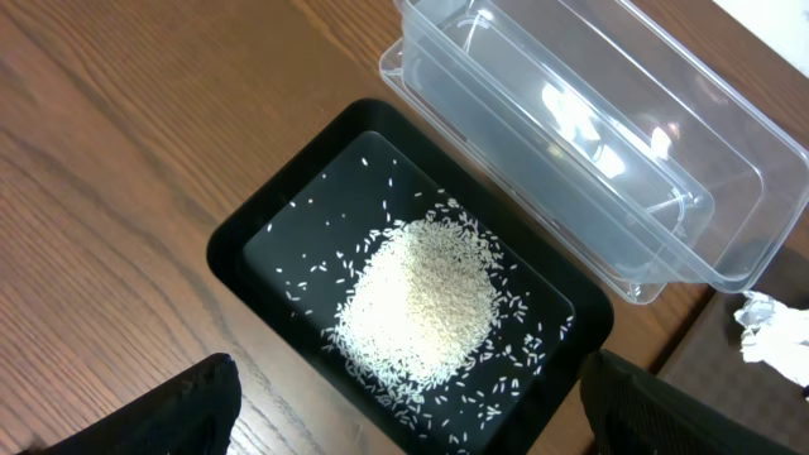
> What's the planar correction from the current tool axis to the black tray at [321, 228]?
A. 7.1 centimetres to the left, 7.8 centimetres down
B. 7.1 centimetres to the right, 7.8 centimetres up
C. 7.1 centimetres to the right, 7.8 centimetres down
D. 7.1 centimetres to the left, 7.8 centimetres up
A
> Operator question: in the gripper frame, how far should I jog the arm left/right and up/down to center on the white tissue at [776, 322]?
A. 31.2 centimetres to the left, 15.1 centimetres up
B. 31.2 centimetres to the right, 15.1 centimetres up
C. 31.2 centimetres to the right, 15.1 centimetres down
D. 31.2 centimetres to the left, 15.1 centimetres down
C
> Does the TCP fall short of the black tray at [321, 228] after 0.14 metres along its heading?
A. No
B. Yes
B
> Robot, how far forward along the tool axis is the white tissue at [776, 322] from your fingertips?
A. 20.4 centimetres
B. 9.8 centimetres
A
